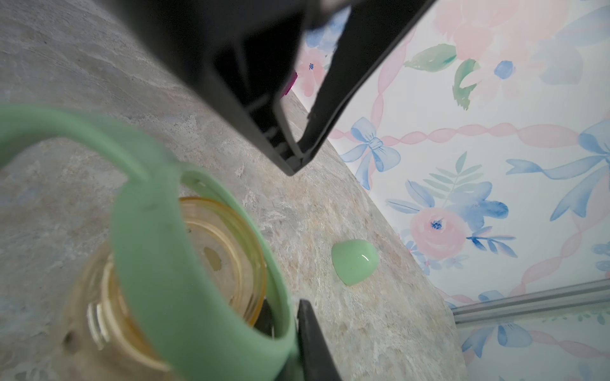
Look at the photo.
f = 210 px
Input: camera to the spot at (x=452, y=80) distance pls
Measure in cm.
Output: 43.7 centimeters, roughly.
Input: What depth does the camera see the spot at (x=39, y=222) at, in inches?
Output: The spot at (x=39, y=222) sits about 5.1 inches away.
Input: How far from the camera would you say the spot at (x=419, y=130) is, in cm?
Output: The camera is 49.5 centimeters from the spot at (x=419, y=130).
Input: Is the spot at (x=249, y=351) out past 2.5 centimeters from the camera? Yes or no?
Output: Yes.
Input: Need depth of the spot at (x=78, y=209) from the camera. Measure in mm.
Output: It's roughly 145 millimeters from the lens.
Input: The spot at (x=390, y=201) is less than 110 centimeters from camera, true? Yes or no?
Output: Yes.
